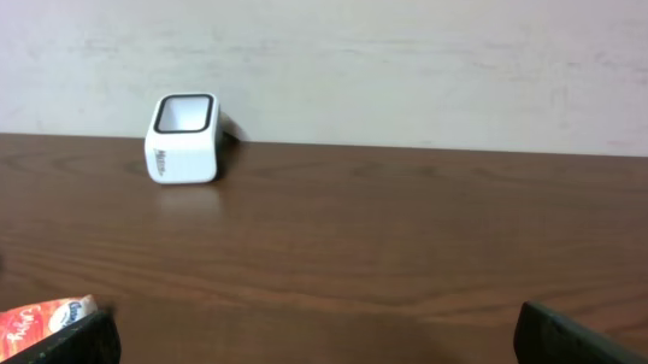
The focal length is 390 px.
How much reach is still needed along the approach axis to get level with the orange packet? Approximately 13.7 cm
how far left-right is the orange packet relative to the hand Left by 20.6 cm
